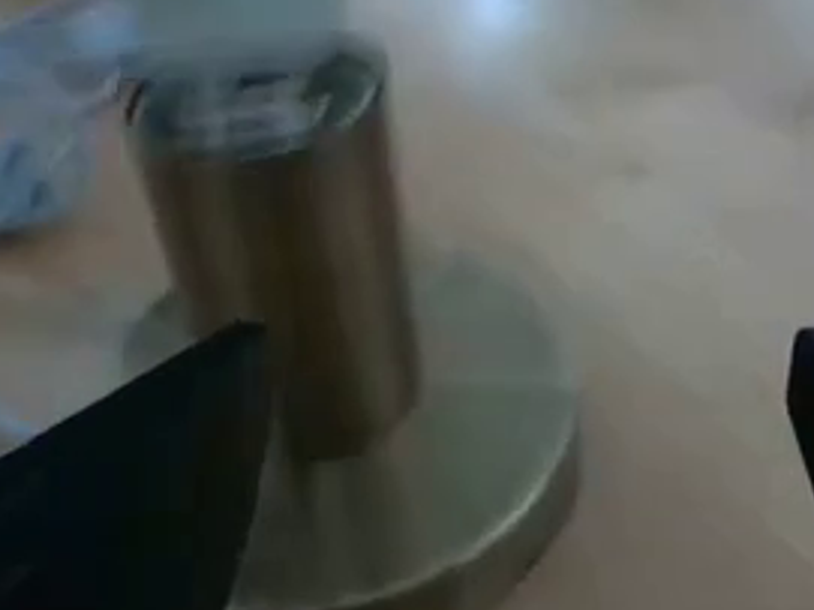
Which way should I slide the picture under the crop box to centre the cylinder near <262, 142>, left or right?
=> right
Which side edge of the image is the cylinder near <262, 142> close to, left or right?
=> left
